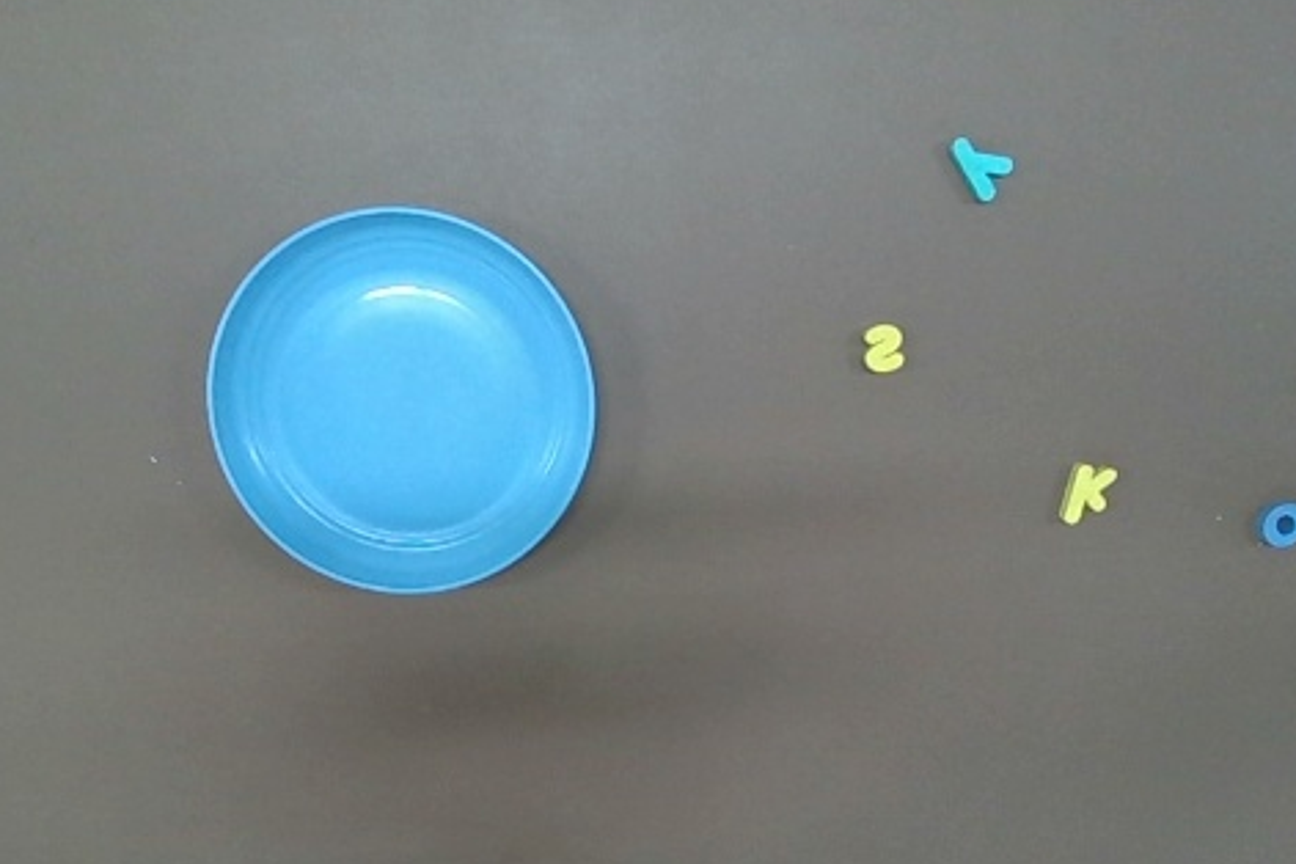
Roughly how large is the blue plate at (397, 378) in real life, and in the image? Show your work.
True size ≈ 19.7 cm
Edge pixels: (401, 210), (401, 592)
Size in the image = 592 - 210 = 382 px
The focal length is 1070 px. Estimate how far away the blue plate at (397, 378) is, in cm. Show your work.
Depth = focal length · true size / size in the image = 1070 · 19.7 / 382 = 55.2 cm
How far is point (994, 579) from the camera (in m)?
0.596
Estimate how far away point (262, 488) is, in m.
0.562
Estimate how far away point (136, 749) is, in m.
0.616
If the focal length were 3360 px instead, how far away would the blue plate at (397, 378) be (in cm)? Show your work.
Depth = focal length · true size / size in the image = 3360 · 19.7 / 382 = 173.3 cm
